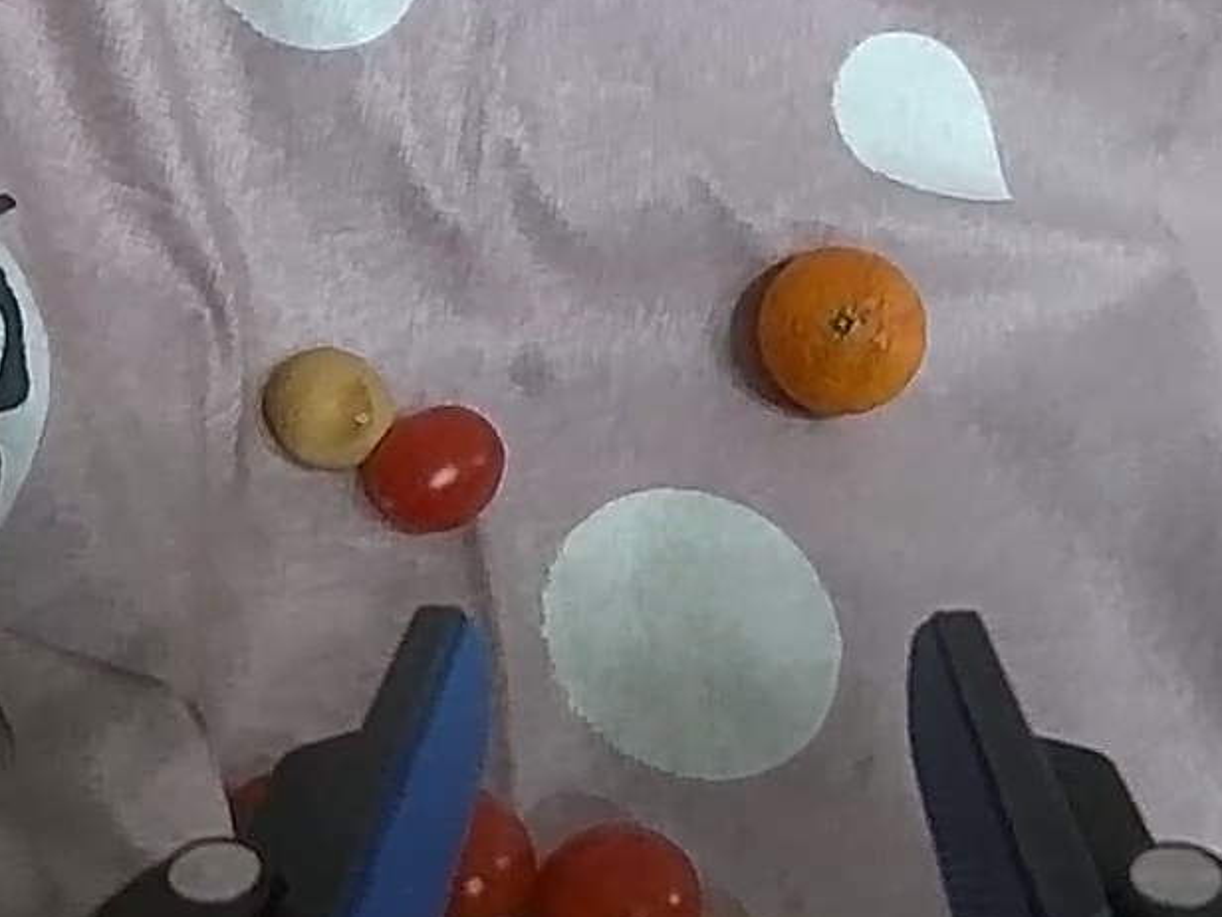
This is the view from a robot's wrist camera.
(1) Tap the small yellow fruit at (322,405) on its side farthest from the red tomato at (619,898). Does it scoot left or right as the camera sees it?
Solution: Right.
(2) If the red tomato at (619,898) were shoved sideways into the small yellow fruit at (322,405), which side of the red tomato at (619,898) would take the hit, right or left, as the camera sees it?
Solution: Left.
(3) Suppose the image is rotated 180 degrees. Which of the red tomato at (619,898) or the small yellow fruit at (322,405) would end up nearer the top edge?
Solution: The red tomato.
(4) If the screen darkens row by row starting at the top, which of the small yellow fruit at (322,405) or the red tomato at (619,898) goes dark first?
Solution: The small yellow fruit.
